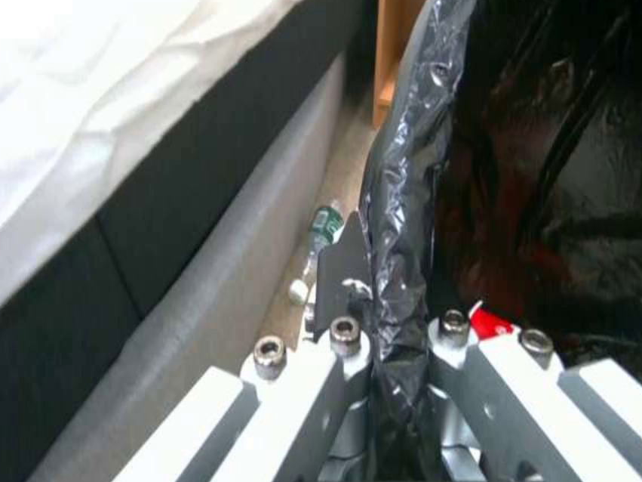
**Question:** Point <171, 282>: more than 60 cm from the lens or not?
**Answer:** Nope

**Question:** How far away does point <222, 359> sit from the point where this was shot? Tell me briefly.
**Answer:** Somewhere near 46.9 cm.

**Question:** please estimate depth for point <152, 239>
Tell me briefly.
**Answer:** Roughly 35.0 cm from the viewpoint.

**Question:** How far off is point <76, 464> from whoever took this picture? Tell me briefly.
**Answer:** Estimated at 30.4 cm.

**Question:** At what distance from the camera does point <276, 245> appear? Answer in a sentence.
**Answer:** The depth is 56.7 cm.

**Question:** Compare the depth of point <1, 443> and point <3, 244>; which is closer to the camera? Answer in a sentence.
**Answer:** Point <3, 244> is closer to the camera.

